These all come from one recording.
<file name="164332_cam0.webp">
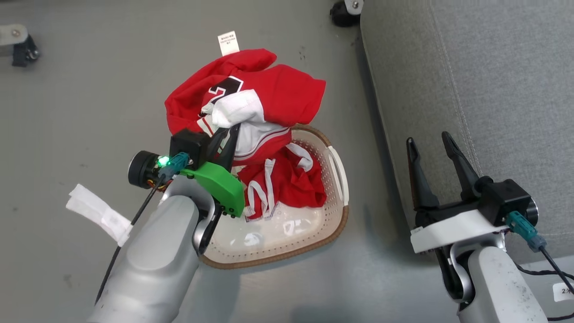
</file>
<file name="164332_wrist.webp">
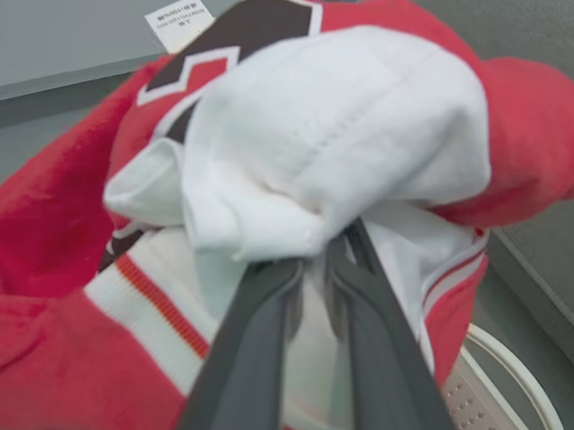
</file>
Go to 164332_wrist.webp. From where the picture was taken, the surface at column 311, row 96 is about 8cm away.
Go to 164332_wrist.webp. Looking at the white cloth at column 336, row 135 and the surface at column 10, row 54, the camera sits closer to the white cloth at column 336, row 135.
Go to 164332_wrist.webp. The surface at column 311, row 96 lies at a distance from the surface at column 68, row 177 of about 8cm.
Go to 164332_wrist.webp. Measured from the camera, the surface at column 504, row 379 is 49cm away.
